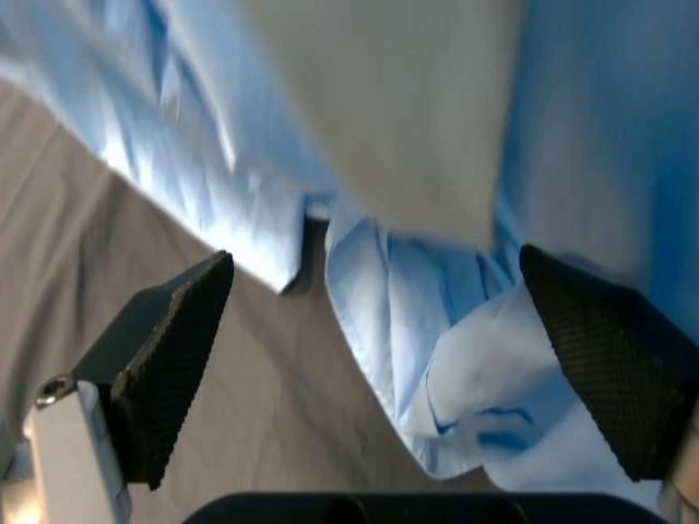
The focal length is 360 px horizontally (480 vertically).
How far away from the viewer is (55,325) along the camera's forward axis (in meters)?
0.254

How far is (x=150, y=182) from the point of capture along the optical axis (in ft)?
0.887

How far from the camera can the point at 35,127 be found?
0.996 feet

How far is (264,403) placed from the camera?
0.830 feet

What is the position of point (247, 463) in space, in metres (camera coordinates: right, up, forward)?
(-0.067, -0.102, 0.241)

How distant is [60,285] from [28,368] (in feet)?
0.153

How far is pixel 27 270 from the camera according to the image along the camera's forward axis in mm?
265

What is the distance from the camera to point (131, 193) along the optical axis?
0.938ft

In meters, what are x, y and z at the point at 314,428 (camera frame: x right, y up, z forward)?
(-0.022, -0.087, 0.251)

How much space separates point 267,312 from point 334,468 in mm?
98

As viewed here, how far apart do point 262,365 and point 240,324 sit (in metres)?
0.029

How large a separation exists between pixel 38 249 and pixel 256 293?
16.9 cm

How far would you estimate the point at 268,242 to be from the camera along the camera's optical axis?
274 mm

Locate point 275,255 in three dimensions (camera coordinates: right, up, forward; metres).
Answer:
(-0.054, 0.005, 0.273)

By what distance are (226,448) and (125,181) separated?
18.2 centimetres

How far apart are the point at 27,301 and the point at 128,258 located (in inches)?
2.85

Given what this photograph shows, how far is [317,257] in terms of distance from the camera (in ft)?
0.925

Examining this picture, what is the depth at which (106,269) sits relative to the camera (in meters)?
0.267
